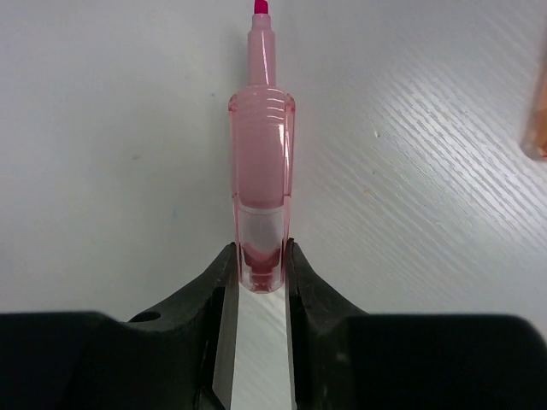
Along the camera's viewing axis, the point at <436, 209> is 15.8 centimetres out.
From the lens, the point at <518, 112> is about 14.7 centimetres away.
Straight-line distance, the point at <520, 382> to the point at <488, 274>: 15.4 centimetres.
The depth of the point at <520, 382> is 3.0 centimetres.
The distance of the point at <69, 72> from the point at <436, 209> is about 19.1 centimetres.
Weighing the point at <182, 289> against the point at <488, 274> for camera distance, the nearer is the point at <182, 289>.
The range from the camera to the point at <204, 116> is 16.2 centimetres.
